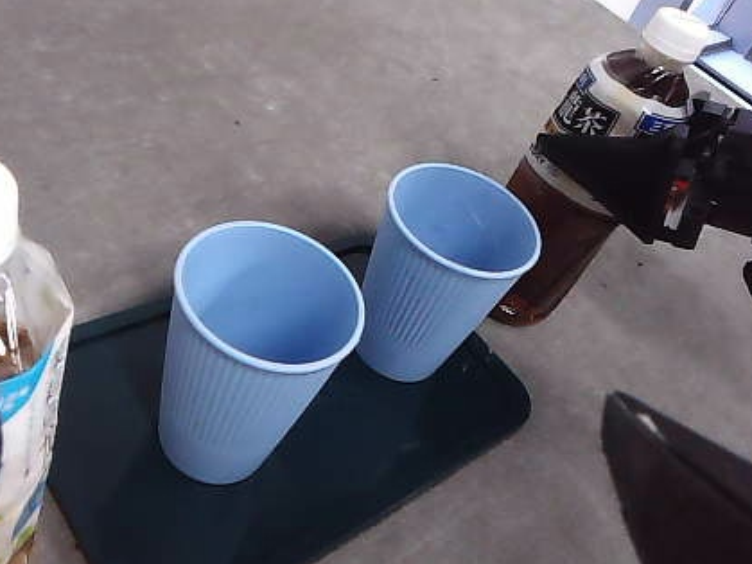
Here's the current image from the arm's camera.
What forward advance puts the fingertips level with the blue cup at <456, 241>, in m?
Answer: Something like 0.329m.
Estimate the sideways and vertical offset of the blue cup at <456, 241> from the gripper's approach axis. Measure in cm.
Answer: Go 8.6cm right and 10.1cm down.
